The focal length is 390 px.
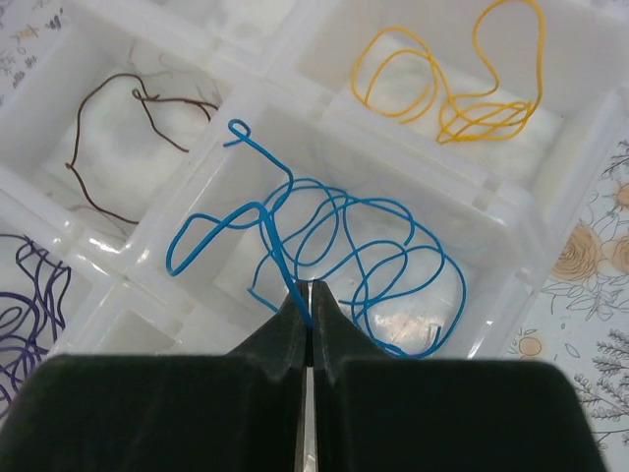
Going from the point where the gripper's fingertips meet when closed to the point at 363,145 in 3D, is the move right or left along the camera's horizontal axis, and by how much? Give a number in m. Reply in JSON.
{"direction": "right", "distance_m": 0.025}

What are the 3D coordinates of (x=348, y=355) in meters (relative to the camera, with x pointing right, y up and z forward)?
(0.007, -0.023, 0.079)

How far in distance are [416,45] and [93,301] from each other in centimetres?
25.1

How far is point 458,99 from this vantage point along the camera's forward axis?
0.26 metres

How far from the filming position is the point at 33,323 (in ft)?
0.86

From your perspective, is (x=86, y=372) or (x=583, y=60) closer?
(x=86, y=372)

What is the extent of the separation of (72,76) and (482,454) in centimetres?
33.7

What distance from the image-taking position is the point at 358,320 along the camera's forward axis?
240 millimetres

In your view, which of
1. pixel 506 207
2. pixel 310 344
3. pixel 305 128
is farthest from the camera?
pixel 305 128

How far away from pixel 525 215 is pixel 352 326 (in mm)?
121

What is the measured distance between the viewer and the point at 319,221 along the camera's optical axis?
0.25 meters

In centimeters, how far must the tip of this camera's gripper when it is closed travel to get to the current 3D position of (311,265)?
9.9

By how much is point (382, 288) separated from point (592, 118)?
15.5 cm

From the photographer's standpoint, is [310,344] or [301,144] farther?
[301,144]

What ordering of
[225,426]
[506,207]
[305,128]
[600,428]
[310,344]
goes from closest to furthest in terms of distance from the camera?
[225,426] → [310,344] → [506,207] → [305,128] → [600,428]

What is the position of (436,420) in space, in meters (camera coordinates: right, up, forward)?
(0.010, -0.015, 0.031)

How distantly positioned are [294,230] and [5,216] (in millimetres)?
158

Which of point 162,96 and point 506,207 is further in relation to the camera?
point 162,96

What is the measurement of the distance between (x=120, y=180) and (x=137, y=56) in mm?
86

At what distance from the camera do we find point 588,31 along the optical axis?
0.20m

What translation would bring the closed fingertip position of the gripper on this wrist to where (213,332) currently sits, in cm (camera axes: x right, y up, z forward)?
(-4.5, -2.3, 2.6)

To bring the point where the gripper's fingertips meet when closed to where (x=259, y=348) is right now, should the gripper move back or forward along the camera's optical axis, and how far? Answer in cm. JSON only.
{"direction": "back", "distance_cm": 6.7}

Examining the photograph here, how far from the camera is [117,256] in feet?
0.61

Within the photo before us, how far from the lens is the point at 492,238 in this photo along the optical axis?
186 millimetres

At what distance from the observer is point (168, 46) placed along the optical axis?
209 mm

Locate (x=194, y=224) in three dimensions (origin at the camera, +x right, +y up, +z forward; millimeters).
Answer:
(-60, 8, 193)

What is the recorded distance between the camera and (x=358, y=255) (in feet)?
0.81
